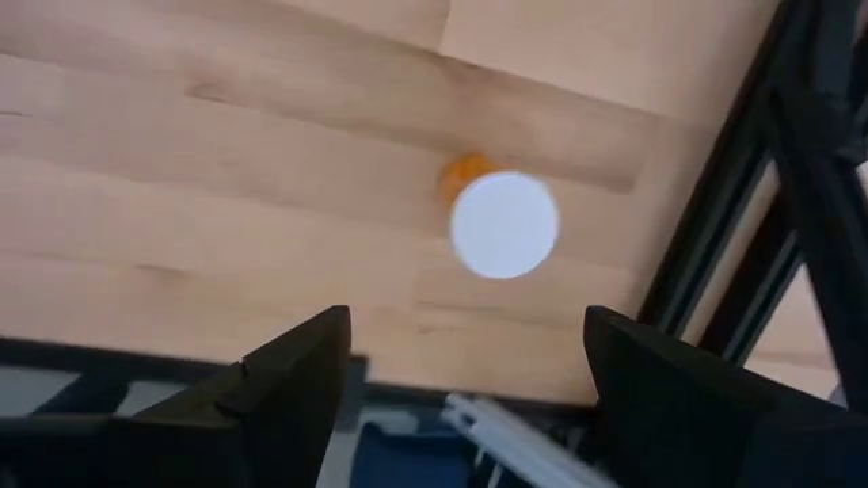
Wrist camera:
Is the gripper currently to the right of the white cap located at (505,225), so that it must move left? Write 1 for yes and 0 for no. 0
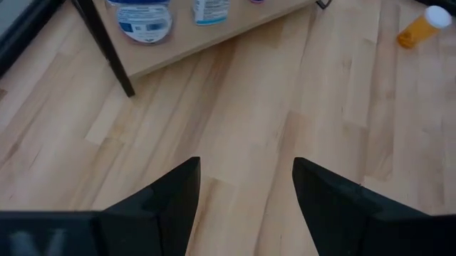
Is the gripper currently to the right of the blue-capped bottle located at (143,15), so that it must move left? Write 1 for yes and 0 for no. 1
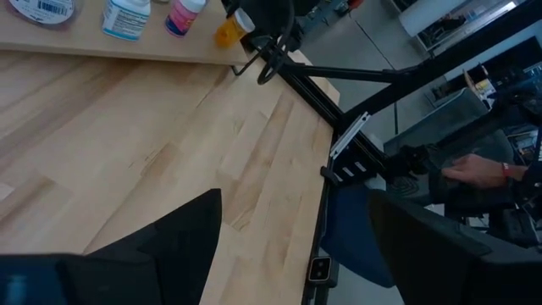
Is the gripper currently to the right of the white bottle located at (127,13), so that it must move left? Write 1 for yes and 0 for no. 1
